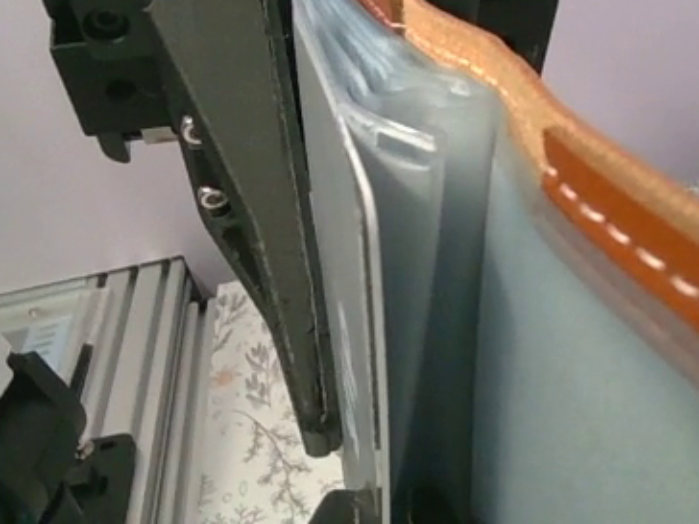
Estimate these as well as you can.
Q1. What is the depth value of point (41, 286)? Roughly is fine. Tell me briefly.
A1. It's about 759 mm away.

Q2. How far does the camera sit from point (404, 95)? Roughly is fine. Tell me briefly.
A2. Point (404, 95) sits about 84 mm away.

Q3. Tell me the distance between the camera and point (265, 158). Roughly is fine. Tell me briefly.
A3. Its depth is about 131 mm.

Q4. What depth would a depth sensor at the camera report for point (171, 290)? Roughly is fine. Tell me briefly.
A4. Roughly 714 mm.

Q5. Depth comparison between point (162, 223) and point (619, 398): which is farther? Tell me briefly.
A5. Point (162, 223), by depth.

